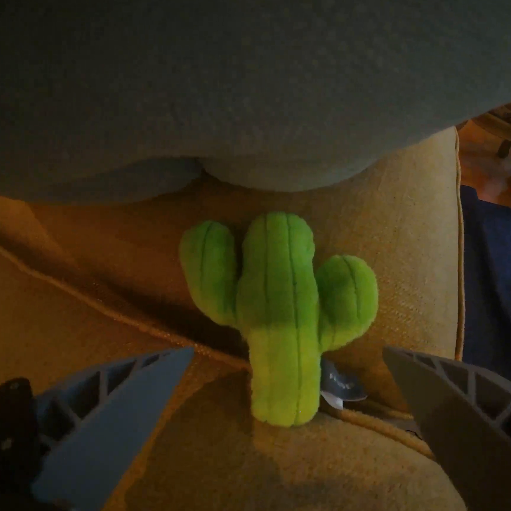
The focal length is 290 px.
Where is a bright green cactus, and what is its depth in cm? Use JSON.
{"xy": [292, 311], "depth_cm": 12.6}
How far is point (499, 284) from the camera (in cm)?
99.7
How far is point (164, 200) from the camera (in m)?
0.175
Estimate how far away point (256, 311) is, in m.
0.128
